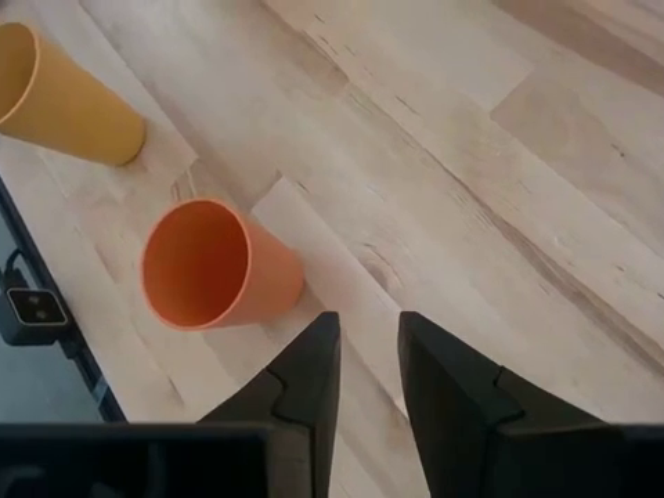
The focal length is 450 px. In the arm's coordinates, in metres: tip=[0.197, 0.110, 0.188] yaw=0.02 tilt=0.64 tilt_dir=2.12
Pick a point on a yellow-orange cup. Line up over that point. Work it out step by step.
Yellow-orange cup: pixel (33, 98)
Spot straight below the gripper: (455, 332)
Offset right in the image ≈ -0.276 m
Offset up in the image ≈ 0.167 m
Image right, in the arm's axes = (cos(yaw), sin(yaw)) = (cos(0.02), sin(0.02)) = (1.000, 0.020)
Image up, in the arm's axes = (-sin(yaw), cos(yaw)) = (-0.020, 1.000)
Move = offset right * image right + offset up * image up = -0.276 * (1.000, 0.020) + 0.167 * (-0.020, 1.000) = (-0.279, 0.161) m
Target = tip + move = (0.197, 0.110) + (-0.279, 0.161) = (-0.082, 0.271) m
Length of the move = sqrt((-0.279)^2 + 0.161^2) = 0.322 m
Lined up before moving (within 0.02 m)? 0.322 >= 0.02, so no
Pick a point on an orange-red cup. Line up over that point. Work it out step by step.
Orange-red cup: pixel (220, 270)
Spot straight below the gripper: (455, 332)
Offset right in the image ≈ -0.162 m
Offset up in the image ≈ 0.045 m
Image right, in the arm's axes = (cos(yaw), sin(yaw)) = (cos(0.02), sin(0.02)) = (1.000, 0.020)
Image up, in the arm's axes = (-sin(yaw), cos(yaw)) = (-0.020, 1.000)
Move = offset right * image right + offset up * image up = -0.162 * (1.000, 0.020) + 0.045 * (-0.020, 1.000) = (-0.163, 0.042) m
Target = tip + move = (0.197, 0.110) + (-0.163, 0.042) = (0.034, 0.152) m
Length of the move = sqrt((-0.163)^2 + 0.042^2) = 0.168 m
Lined up before moving (within 0.02 m)? 0.168 >= 0.02, so no
